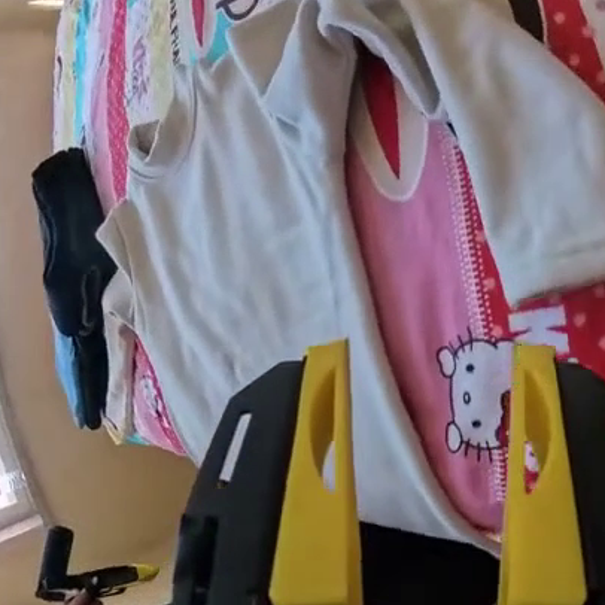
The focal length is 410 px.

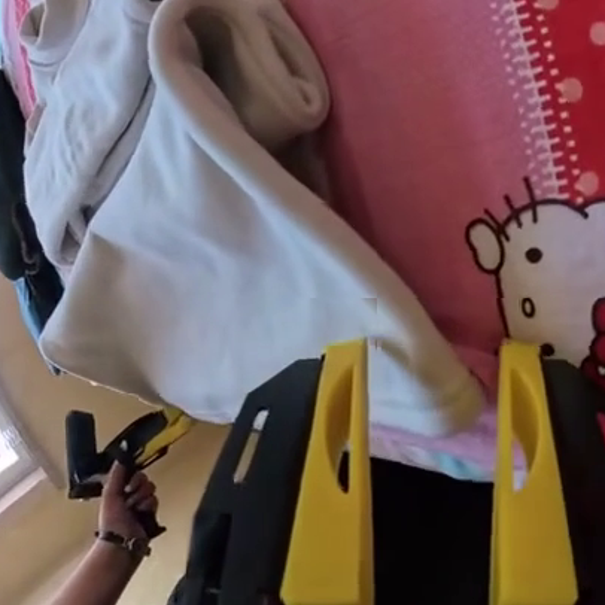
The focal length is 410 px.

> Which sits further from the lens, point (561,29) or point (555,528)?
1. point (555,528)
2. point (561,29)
2
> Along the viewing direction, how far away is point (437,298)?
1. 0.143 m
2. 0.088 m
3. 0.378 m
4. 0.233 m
1
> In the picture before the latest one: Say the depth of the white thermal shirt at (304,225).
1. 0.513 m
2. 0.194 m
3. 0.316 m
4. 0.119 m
3
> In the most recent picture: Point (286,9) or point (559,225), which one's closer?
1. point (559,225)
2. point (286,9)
1
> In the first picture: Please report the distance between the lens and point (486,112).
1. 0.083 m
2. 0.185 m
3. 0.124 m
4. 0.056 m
2
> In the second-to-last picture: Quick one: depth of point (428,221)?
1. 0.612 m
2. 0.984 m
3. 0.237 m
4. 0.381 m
3
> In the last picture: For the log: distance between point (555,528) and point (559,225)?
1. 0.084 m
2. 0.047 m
1
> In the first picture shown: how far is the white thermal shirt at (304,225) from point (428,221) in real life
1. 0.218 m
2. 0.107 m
2
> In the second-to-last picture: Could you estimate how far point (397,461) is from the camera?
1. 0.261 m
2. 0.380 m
1
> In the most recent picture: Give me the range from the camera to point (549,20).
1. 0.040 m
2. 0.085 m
2
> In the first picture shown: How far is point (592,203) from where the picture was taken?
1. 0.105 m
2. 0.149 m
2
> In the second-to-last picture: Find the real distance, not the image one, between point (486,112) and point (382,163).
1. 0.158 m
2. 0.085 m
2
